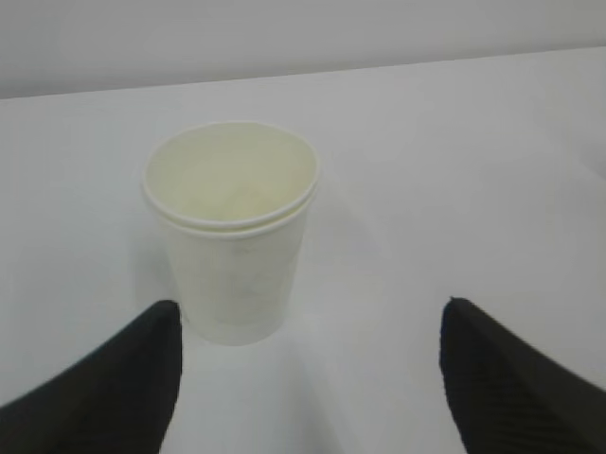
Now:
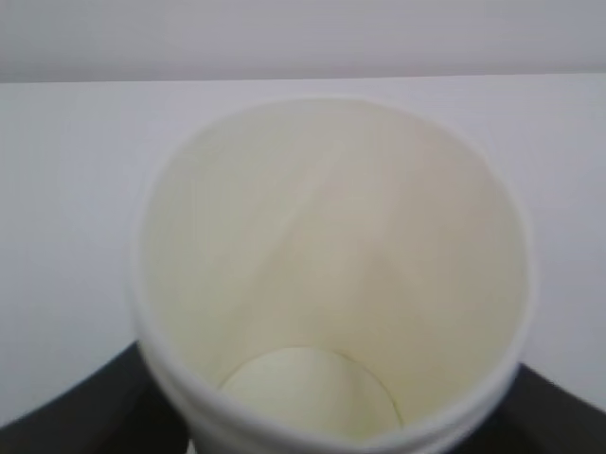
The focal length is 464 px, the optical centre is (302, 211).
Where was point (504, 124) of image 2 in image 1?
[374, 108]
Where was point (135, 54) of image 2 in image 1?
[96, 71]
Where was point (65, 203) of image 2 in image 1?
[74, 186]
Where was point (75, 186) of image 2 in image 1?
[77, 175]
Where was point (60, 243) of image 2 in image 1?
[78, 210]
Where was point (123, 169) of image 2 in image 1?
[107, 161]
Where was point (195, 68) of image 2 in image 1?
[144, 78]
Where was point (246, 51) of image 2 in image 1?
[183, 62]
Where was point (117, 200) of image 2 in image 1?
[108, 181]
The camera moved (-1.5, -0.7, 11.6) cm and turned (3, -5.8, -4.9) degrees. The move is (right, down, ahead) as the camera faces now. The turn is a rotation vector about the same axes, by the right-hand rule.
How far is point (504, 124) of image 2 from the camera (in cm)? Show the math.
Same point in image 1: (374, 108)
Lens distortion: small
Corrected for the turn = (374, 108) rotated by (-3, 5.8, 4.9) degrees = (430, 140)
Parallax in x = 430 - 504 = -74 px
Pixels from centre = 430 - 302 = 128 px
Depth = (focal length * move right - pixels from centre * move ahead) / parallax = (464 * (-1.5) - 128 * 11.6) / (-74) = (-696 - 1484.8) / (-74) = -2180.8 / (-74) = 29.5 cm
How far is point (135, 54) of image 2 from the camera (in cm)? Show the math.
Same point in image 1: (96, 71)
Lens distortion: small
Corrected for the turn = (96, 71) rotated by (-3, 5.8, 4.9) degrees = (163, 88)
Parallax in y = 88 - 54 = 34 px
Pixels from centre = 88 - 211 = -123 px
Depth = (focal length * move down - pixels from centre * move ahead) / parallax = (464 * (-0.7) - (-123) * 11.6) / 34 = (-324.8 - (-1426.8)) / 34 = 1102 / 34 = 32.4 cm
